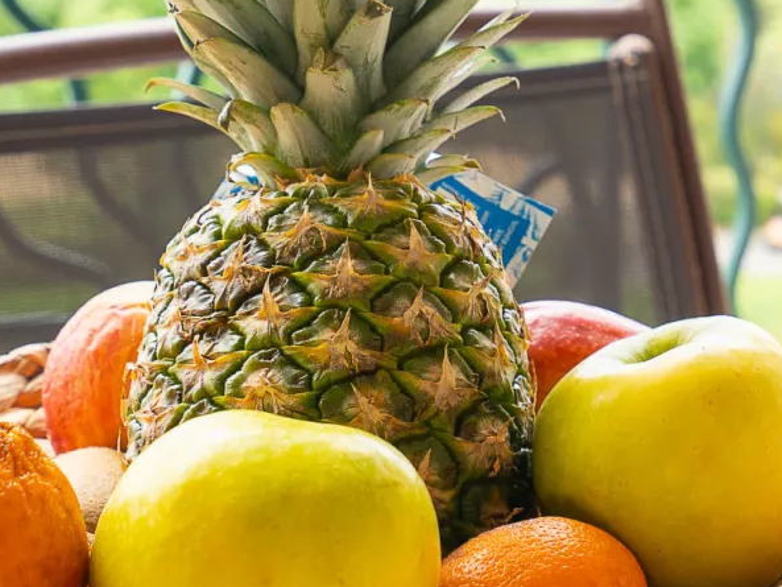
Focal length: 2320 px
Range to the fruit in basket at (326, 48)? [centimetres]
64.5 cm
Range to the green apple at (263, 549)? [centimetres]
52.2 cm
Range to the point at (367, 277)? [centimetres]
62.4 cm
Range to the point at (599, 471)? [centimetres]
60.0 cm
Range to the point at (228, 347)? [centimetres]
62.4 cm
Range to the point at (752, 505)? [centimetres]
58.9 cm
